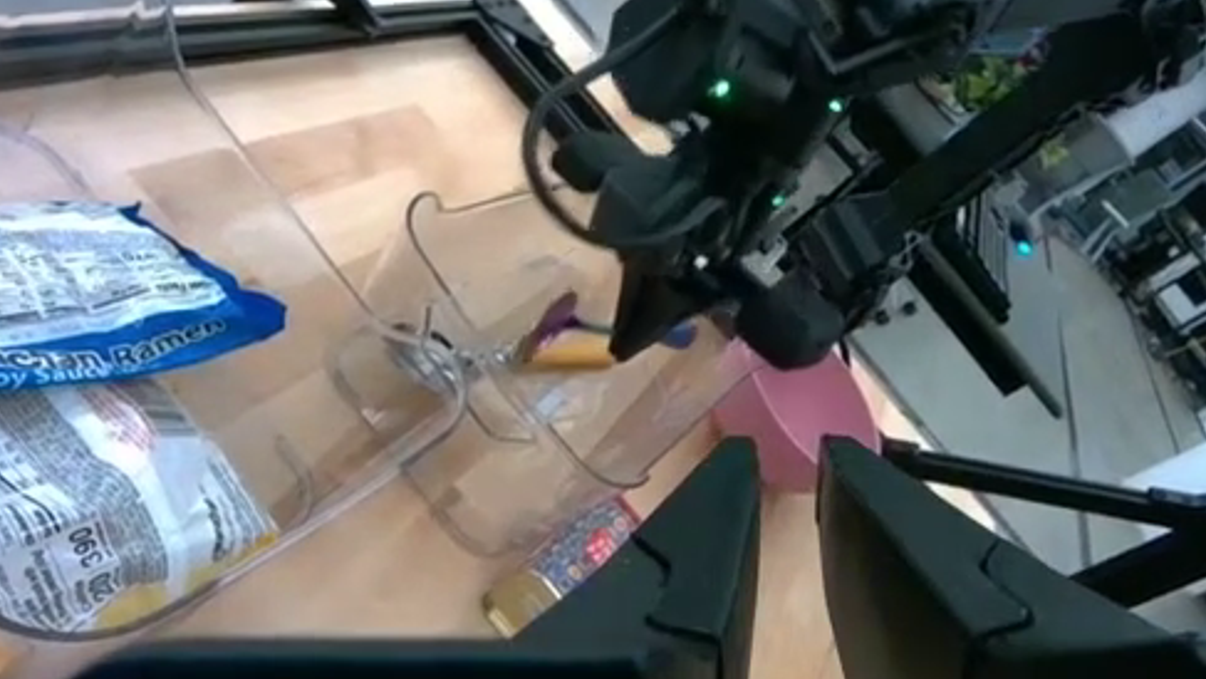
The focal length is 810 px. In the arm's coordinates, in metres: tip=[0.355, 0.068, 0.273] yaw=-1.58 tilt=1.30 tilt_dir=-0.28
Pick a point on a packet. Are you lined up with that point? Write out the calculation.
Packet: at (70, 298)
Where the gripper would land if lowered vertically: below the picture
Gap right in the picture ~ -0.111 m
Gap up in the picture ~ 0.143 m
Picture right, in the arm's axes = (cos(yaw), sin(yaw)) = (cos(-1.58), sin(-1.58)) = (-0.009, -1.000)
Picture up, in the arm's axes = (-sin(yaw), cos(yaw)) = (1.000, -0.009)
Move = gap right * picture right + gap up * picture up = -0.111 * (-0.009, -1.000) + 0.143 * (1.000, -0.009) = (0.144, 0.110) m
Goal = tip + move = (0.355, 0.068) + (0.144, 0.110) = (0.499, 0.178) m
Length of the move = sqrt(0.144**2 + 0.110**2) = 0.181 m
Lined up (within 0.02 m)? 0.181 >= 0.02, so no
